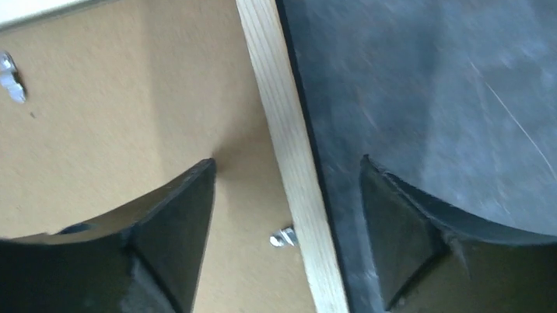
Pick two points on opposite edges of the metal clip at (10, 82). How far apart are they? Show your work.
Real size ≈ 2.4 cm
Endpoints: (0, 53), (18, 102)
Size in the image = √((18 - 0)² + (102 - 53)²) = 52 px
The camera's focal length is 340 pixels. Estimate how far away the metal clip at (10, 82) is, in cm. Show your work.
Depth = focal length × real size / size in the image = 340 × 2.4 / 52 = 15.7 cm
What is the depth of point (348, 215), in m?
0.16
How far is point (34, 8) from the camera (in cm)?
14.6
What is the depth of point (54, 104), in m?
0.16
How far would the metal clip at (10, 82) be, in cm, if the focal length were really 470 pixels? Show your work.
Depth = focal length × real size / size in the image = 470 × 2.4 / 52 = 21.7 cm
